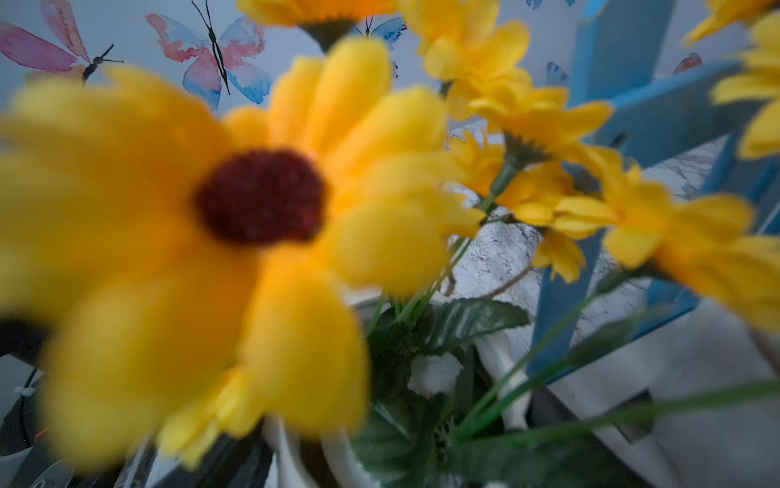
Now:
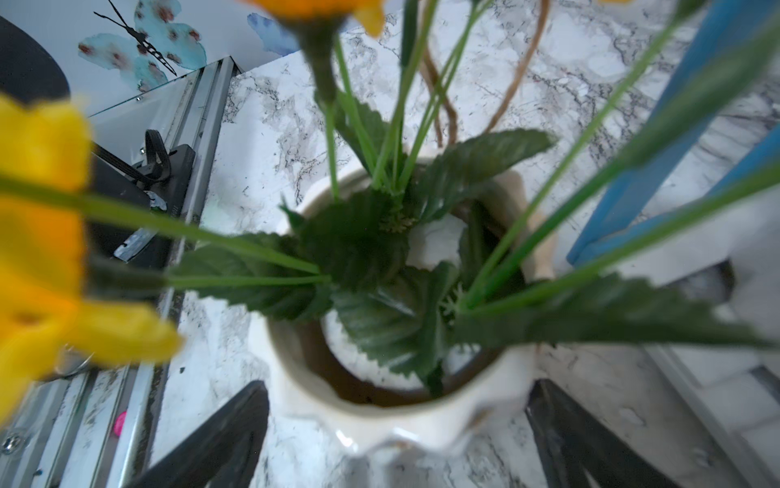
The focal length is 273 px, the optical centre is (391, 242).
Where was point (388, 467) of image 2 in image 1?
out of view
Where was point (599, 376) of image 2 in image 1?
out of view
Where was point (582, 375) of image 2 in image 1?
out of view
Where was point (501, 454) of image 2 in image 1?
out of view
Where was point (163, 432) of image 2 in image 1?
out of view
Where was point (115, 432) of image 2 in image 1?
out of view
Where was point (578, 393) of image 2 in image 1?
out of view
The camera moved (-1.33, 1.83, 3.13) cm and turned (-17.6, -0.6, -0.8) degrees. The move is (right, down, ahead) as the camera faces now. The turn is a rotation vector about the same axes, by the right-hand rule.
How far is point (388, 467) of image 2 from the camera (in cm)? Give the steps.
Match in image 1: out of view, so can't triangulate
Depth ≈ 11.6 cm
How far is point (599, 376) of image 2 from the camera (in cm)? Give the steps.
Match in image 1: out of view, so can't triangulate
Depth ≈ 11.5 cm
